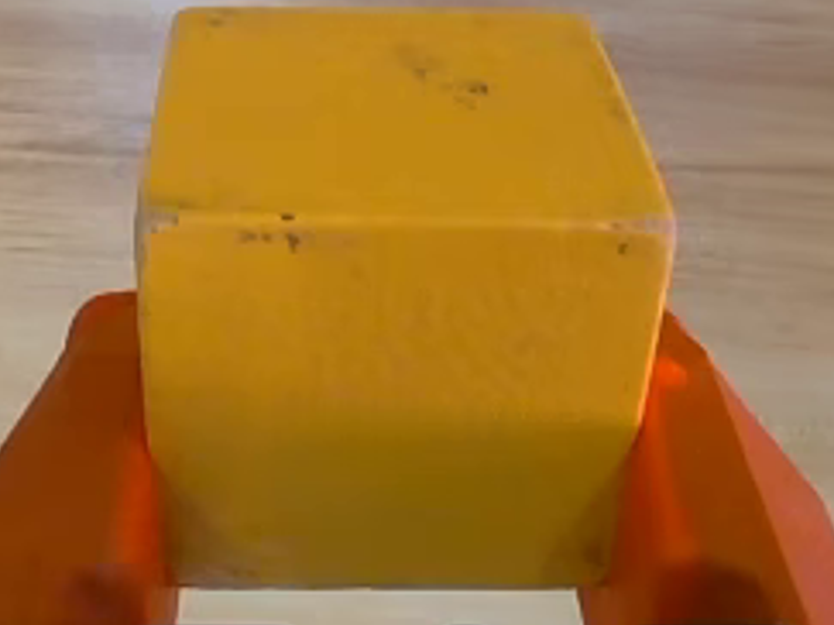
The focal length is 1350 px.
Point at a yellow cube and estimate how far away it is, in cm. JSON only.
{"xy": [403, 207], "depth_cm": 10.7}
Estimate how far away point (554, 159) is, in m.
0.113
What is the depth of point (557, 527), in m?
0.123
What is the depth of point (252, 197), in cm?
10.8
